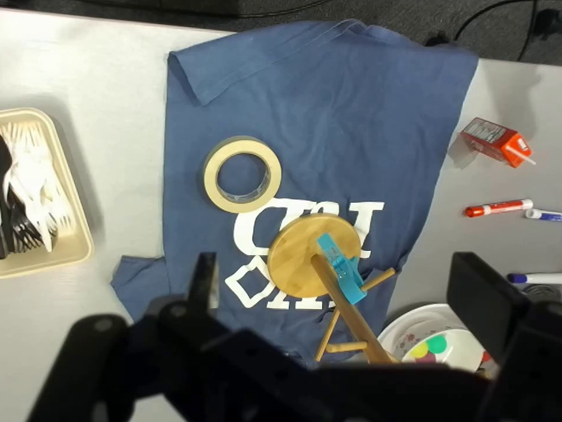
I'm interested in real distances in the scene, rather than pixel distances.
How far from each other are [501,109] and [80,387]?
75.2cm

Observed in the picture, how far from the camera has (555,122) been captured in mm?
738

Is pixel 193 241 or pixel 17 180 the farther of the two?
pixel 193 241

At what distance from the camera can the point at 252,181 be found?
0.650 metres

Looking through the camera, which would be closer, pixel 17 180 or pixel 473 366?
pixel 17 180

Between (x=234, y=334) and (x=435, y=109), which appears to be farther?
(x=435, y=109)

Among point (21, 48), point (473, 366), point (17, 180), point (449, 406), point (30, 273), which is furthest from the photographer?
point (473, 366)

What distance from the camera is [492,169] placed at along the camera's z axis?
2.454ft

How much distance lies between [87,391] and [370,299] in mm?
750

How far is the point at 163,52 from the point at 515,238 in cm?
69.8

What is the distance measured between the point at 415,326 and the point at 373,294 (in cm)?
12.3

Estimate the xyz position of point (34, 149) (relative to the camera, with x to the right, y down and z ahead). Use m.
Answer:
(-0.332, -0.083, 0.556)

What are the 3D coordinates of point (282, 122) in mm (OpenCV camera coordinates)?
(1, -128, 623)

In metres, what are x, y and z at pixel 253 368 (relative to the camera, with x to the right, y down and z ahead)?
(-0.006, 0.032, 0.086)

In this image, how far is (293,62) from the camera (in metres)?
0.597

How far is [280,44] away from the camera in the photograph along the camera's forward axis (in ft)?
1.910

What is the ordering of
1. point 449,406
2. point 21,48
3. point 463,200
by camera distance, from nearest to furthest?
1. point 449,406
2. point 21,48
3. point 463,200

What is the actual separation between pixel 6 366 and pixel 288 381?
80.7cm

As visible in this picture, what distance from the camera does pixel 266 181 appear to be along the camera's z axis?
646 millimetres

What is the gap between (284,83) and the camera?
1.985ft

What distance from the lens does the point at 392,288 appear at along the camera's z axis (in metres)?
0.790

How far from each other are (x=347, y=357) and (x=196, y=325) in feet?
2.681

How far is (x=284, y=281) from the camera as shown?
2.397 feet
